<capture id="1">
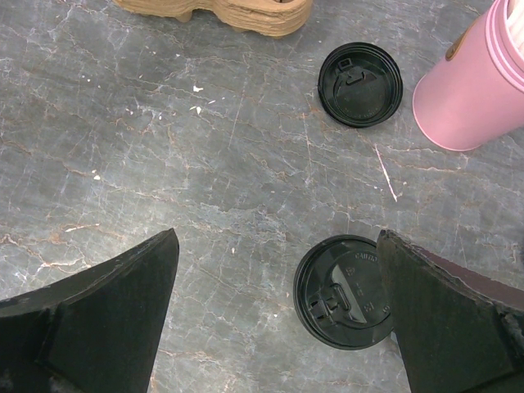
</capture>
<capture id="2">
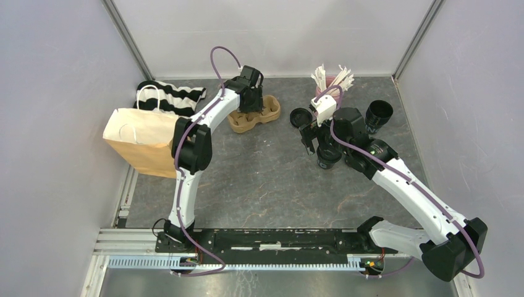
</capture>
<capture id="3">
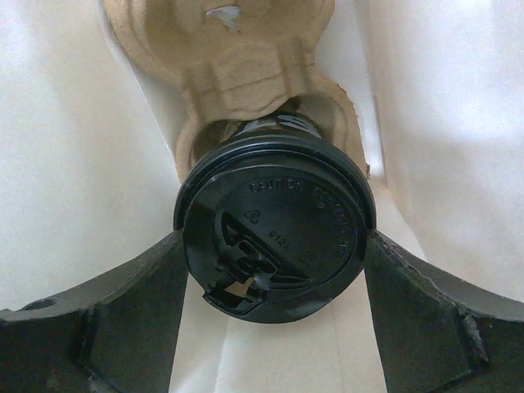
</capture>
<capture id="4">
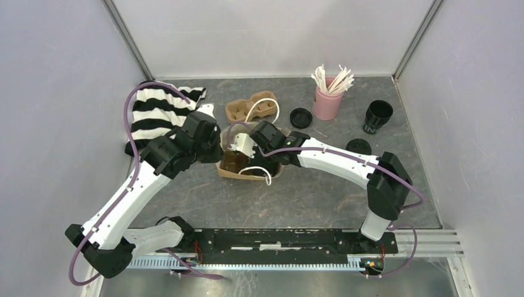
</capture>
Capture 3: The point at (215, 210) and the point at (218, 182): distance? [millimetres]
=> 13 millimeters
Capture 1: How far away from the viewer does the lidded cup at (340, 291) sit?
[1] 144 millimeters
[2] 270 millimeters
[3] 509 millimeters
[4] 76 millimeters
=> 2
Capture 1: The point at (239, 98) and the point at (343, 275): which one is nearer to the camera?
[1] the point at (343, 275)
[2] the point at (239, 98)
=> 1
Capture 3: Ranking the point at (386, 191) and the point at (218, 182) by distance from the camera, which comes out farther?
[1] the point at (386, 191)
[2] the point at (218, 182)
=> 1
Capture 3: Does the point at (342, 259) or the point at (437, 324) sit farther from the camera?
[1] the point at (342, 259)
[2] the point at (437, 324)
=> 1
